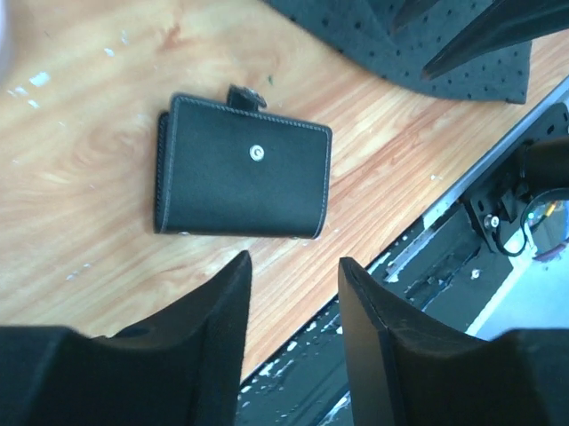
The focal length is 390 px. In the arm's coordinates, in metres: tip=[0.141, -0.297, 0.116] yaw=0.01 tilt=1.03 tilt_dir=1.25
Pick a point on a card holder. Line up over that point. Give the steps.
Card holder: at (244, 157)
Where the gripper would land: (219, 256)
Gap right in the image ≈ 0.006 m
Gap up in the image ≈ 0.058 m
Image right, in the arm's axes = (cos(yaw), sin(yaw)) = (cos(0.01), sin(0.01)) = (1.000, 0.010)
Image up, in the arm's axes = (-sin(yaw), cos(yaw)) = (-0.010, 1.000)
Move = gap right * image right + gap up * image up = 0.006 * (1.000, 0.010) + 0.058 * (-0.010, 1.000) = (0.005, 0.058) m
New position = tip + move = (0.141, -0.297) + (0.005, 0.058) = (0.146, -0.239) m
Distance to move = sqrt(0.005^2 + 0.058^2) = 0.058 m
Already lined up (within 0.02 m)? 0.058 >= 0.02, so no
